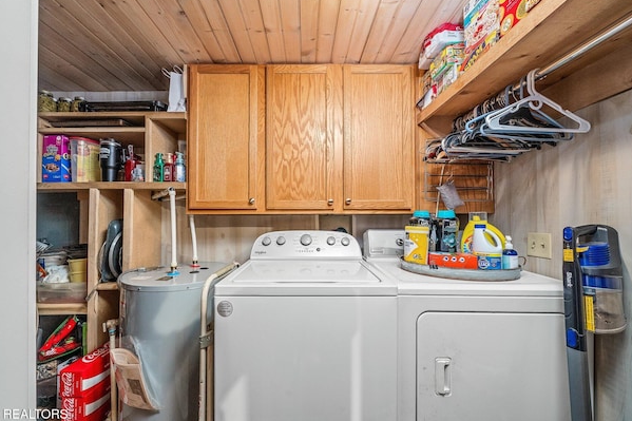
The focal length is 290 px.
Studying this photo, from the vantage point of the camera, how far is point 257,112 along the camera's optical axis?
1.71 m

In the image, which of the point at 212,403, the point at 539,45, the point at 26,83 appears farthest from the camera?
the point at 212,403

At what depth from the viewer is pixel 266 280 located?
1125mm

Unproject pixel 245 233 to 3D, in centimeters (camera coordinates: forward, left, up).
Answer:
(205, 51, -17)

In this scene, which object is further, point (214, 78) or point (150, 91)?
point (150, 91)

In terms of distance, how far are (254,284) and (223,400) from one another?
0.43 meters

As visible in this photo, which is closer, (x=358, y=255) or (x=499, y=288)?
(x=499, y=288)

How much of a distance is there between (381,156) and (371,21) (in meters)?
0.70

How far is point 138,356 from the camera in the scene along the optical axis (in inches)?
50.2

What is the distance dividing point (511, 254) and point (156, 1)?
192cm

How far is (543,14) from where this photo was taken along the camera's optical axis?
2.80 ft

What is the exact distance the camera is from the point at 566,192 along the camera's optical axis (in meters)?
1.22

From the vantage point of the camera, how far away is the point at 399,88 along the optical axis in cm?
174

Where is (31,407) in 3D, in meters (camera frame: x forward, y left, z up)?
(0.42, 0.42, -0.29)

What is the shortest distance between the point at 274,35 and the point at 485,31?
3.21ft

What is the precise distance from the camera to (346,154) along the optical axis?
173cm

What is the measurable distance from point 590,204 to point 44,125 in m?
2.82

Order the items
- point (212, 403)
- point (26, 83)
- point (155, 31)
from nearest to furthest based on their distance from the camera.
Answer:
point (26, 83) → point (212, 403) → point (155, 31)

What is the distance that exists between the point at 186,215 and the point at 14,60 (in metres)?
1.75

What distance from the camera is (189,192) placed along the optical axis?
1704mm

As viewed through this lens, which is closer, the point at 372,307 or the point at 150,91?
the point at 372,307

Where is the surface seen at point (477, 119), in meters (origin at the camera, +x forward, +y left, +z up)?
(1.12, -0.63, 0.35)

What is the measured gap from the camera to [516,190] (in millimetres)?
1528
